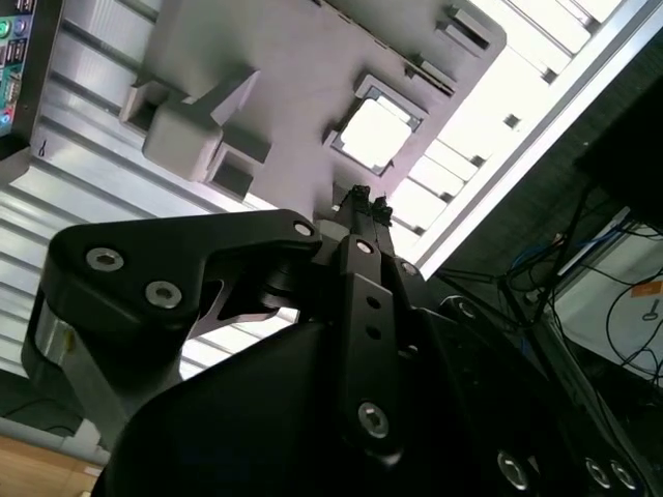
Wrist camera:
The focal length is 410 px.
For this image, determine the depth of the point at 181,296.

3.0 in

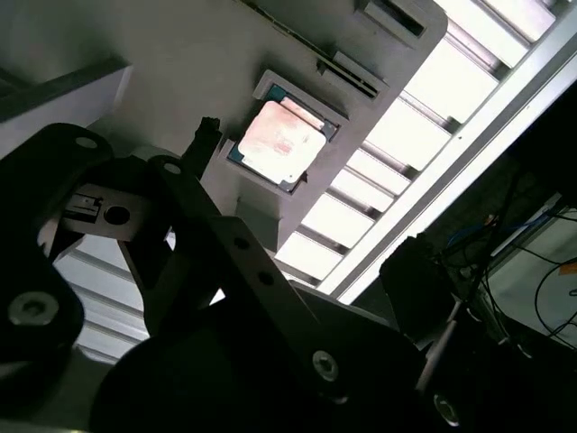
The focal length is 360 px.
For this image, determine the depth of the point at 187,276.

3.7 in

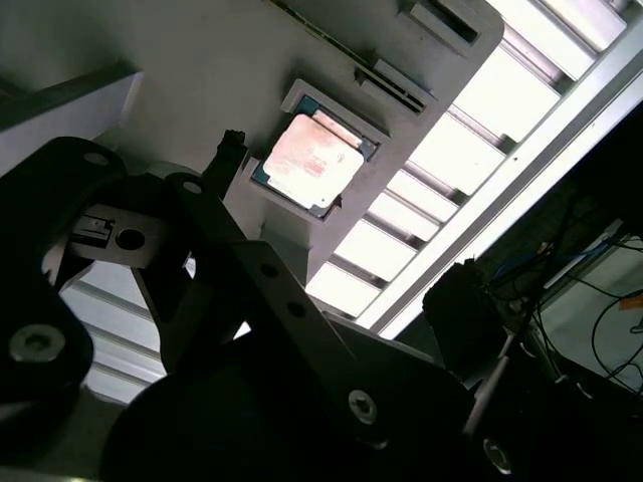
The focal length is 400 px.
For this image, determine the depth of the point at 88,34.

7.5 in

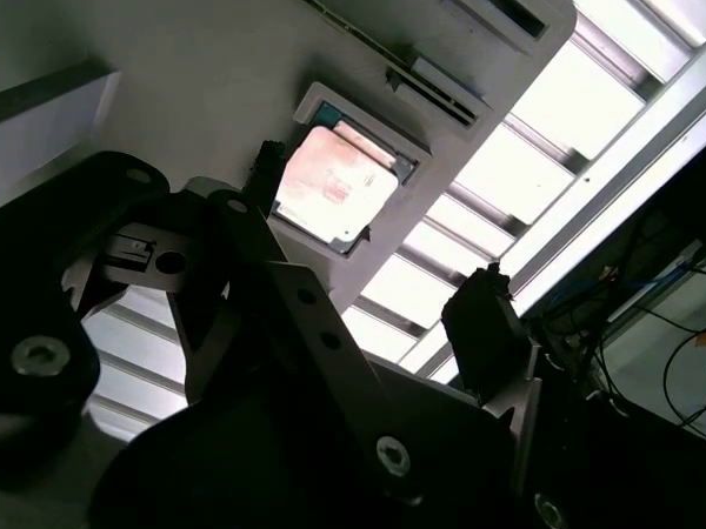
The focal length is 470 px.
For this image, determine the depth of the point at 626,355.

48.6 in

